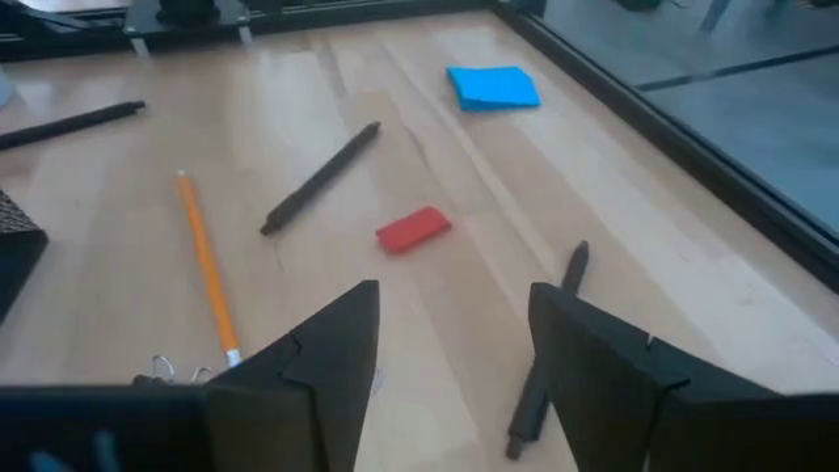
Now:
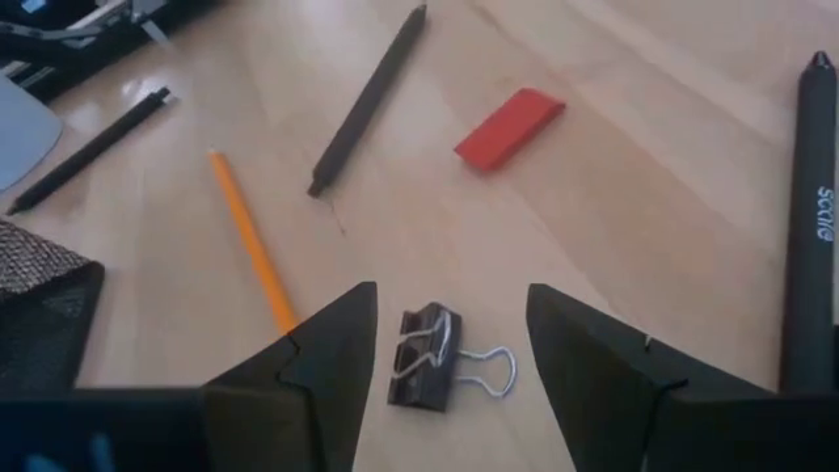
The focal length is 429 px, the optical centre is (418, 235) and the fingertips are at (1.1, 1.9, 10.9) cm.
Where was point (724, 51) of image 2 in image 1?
[544, 224]
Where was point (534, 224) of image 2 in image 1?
[415, 296]
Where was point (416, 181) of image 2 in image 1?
[343, 245]
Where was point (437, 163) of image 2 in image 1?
[360, 237]
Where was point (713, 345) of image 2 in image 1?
[489, 393]
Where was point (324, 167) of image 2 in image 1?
[276, 215]
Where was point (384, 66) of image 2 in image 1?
[339, 156]
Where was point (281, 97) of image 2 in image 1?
[249, 149]
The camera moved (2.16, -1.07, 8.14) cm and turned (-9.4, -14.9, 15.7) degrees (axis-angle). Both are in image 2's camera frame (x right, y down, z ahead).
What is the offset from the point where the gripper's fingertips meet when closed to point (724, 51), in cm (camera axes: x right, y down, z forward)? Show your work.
Match in image 1: (544, 224)
Lens distortion: small
With the camera's turn undone = (544, 224) rotated by (9.4, 14.9, -15.7) degrees = (663, 91)
Shift in x = 663 - 724 = -61 px
Pixels from centre = 663 - 418 = 245 px
Depth = (focal length * move right - pixels from centre * move ahead) / shift = (429 * 2.16 - 245 * 8.14) / (-61) = (926.64 - 1994.3) / (-61) = -1067.66 / (-61) = 17.5 cm
Right of the camera ≈ 12.7 cm
Down from the camera ≈ -7.5 cm
Offset = (right, down, depth) - fingertips = (12.7, -7.5, 17.5) - (1.1, 1.9, 10.9) = (11.6, -9.4, 6.6) cm
Between the fingers? no
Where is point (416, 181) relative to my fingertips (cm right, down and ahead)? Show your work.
Match in image 1: (343, 245)
Lens distortion: small
With the camera's turn undone = (343, 245) rotated by (9.4, 14.9, -15.7) degrees = (450, 180)
Shift in x = 450 - 416 = 34 px
Pixels from centre = 450 - 418 = 32 px
Depth = (focal length * move right - pixels from centre * move ahead) / shift = (429 * 2.16 - 32 * 8.14) / 34 = (926.64 - 260.48) / 34 = 666.16 / 34 = 19.6 cm
Right of the camera = (x - centre x) * depth / focal length = (416 - 418) * 19.6 / 429 = -0.1 cm
Down from the camera = (y - centre y) * depth / focal length = (181 - 235) * 19.6 / 429 = -2.5 cm
Offset = (right, down, depth) - fingertips = (-0.1, -2.5, 19.6) - (1.1, 1.9, 10.9) = (-1.2, -4.4, 8.7) cm
Between the fingers? no
